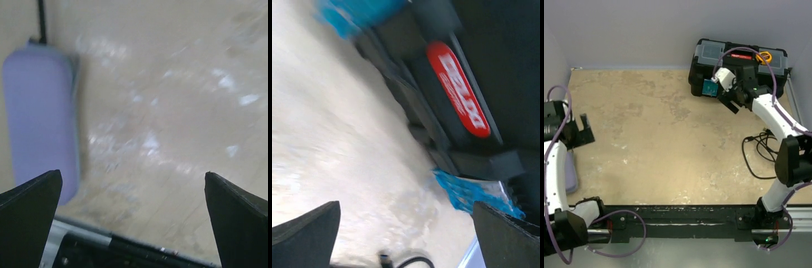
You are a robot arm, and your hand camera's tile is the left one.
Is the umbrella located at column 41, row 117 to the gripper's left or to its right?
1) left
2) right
1
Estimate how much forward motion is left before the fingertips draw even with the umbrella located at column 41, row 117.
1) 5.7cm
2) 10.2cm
2
